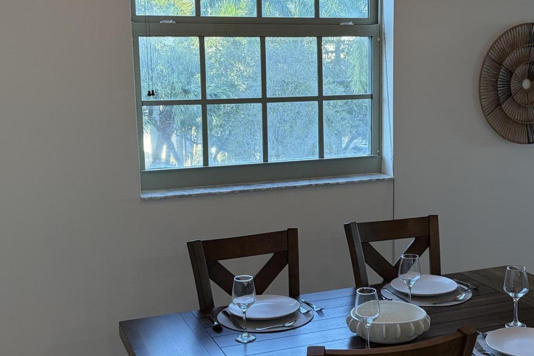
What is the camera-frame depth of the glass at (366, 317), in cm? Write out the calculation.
Edge pixels: (367, 286), (367, 347)
Actual size across the view ≈ 20.5 cm
Size in pixels = 347 - 286 = 61 px
Focal length ≈ 770 px
Distance from the camera = focal length · actual size / size in pixels = 770 · 20.5 / 61 = 258.8 cm
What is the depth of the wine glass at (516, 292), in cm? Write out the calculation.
Edge pixels: (515, 265), (515, 327)
Actual size across the view ≈ 23.0 cm
Size in pixels = 327 - 265 = 62 px
Distance from the camera = focal length · actual size / size in pixels = 770 · 23.0 / 62 = 285.6 cm
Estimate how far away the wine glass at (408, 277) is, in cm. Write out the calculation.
Edge pixels: (409, 253), (409, 302)
Actual size across the view ≈ 19.1 cm
Size in pixels = 302 - 253 = 49 px
Distance from the camera = focal length · actual size / size in pixels = 770 · 19.1 / 49 = 300.1 cm
